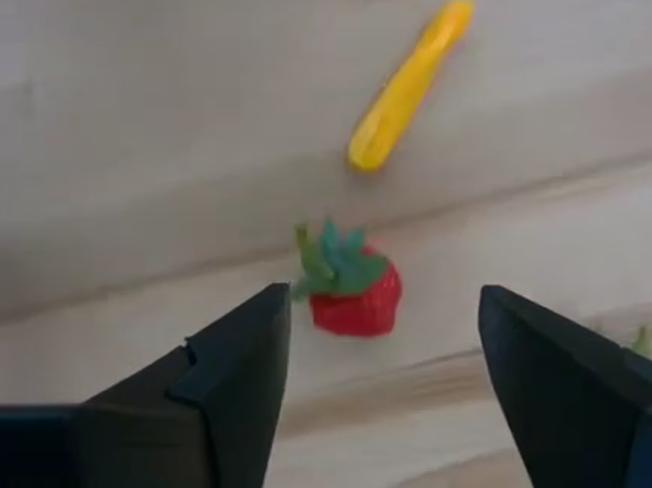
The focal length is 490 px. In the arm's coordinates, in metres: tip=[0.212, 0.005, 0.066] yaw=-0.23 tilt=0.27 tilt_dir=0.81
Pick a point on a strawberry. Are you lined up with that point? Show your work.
Strawberry: at (350, 289)
Going straight down, the gripper lands at: (347, 255)
Error right in the picture ≈ 0.001 m
Error up in the picture ≈ -0.011 m
Picture right, in the arm's axes = (cos(yaw), sin(yaw)) = (cos(-0.23), sin(-0.23)) = (0.974, -0.228)
Picture up, in the arm's axes = (-sin(yaw), cos(yaw)) = (0.228, 0.974)
Move = error right × picture right + error up × picture up = 0.001 × (0.974, -0.228) + (-0.011) × (0.228, 0.974) = (-0.002, -0.011) m
New position = tip + move = (0.212, 0.005) + (-0.002, -0.011) = (0.210, -0.006) m
Length of the move = √((-0.002)² + (-0.011)²) = 0.011 m
Lined up (within 0.02 m)? 0.011 < 0.02, so yes
